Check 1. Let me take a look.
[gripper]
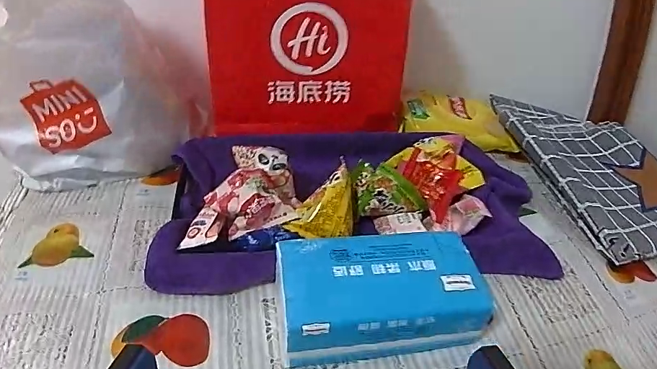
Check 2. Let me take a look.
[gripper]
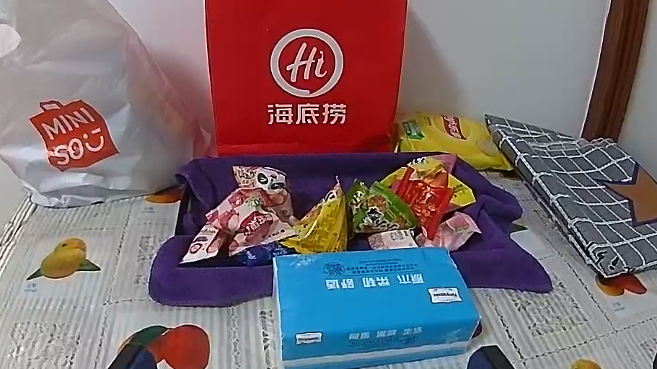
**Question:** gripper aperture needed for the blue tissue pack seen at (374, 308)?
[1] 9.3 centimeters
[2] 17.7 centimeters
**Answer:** [1] 9.3 centimeters

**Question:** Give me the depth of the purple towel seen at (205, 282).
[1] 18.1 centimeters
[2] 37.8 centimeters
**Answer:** [2] 37.8 centimeters

